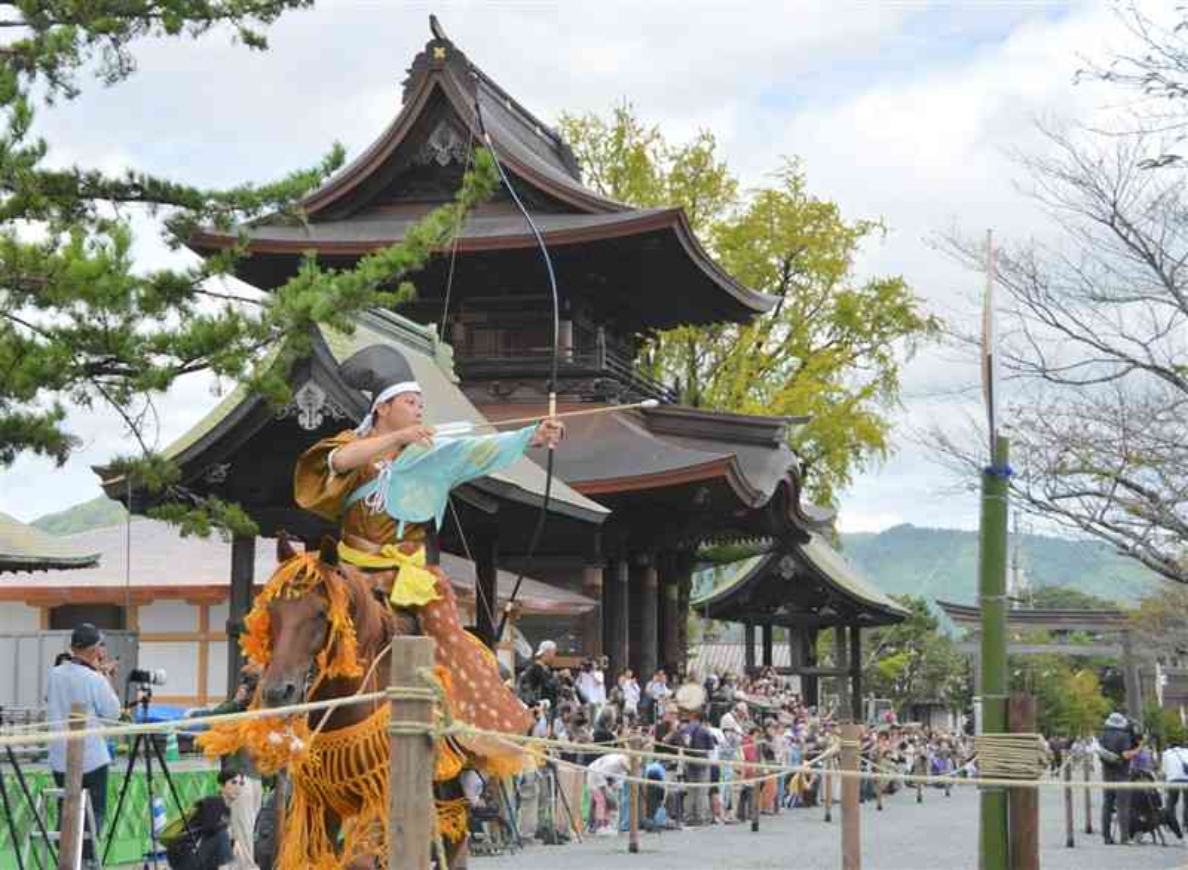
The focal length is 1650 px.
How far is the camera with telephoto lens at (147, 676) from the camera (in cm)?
1183.2
